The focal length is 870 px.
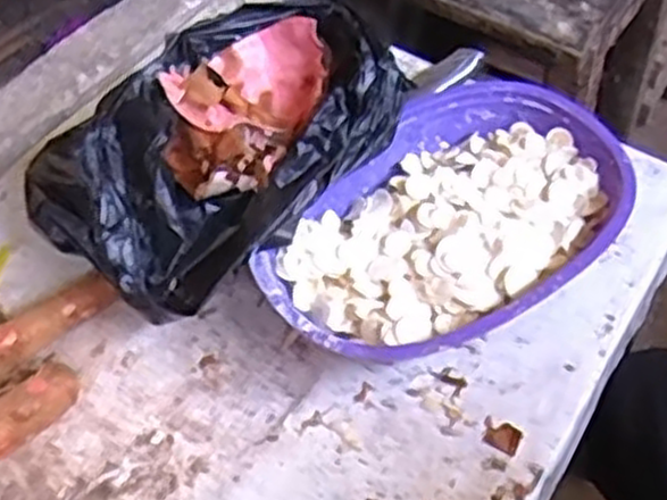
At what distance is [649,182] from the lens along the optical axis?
0.745m

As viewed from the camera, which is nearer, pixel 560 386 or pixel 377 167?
pixel 560 386

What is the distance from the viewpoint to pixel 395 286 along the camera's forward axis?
2.141 ft

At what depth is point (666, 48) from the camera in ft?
3.998

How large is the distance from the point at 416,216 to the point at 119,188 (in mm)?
222

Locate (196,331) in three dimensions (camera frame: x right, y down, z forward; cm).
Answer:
(-10.4, 6.3, 70.7)

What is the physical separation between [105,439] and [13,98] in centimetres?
38.1

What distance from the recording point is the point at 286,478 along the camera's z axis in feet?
2.036

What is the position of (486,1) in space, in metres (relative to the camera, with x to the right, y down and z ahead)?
(0.164, -0.262, 0.897)

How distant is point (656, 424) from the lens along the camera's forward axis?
660mm

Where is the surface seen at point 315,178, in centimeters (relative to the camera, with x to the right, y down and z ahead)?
(-1.1, -5.5, 67.0)

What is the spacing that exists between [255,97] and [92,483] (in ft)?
1.090

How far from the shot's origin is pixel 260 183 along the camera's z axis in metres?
0.667

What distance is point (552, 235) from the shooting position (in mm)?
665

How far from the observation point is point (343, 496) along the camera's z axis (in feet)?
1.999

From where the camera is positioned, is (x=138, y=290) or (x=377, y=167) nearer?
(x=138, y=290)

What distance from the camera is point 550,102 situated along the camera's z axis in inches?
28.70

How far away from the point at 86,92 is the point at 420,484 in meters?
0.518

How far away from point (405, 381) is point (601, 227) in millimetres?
198

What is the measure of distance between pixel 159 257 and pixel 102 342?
0.098m
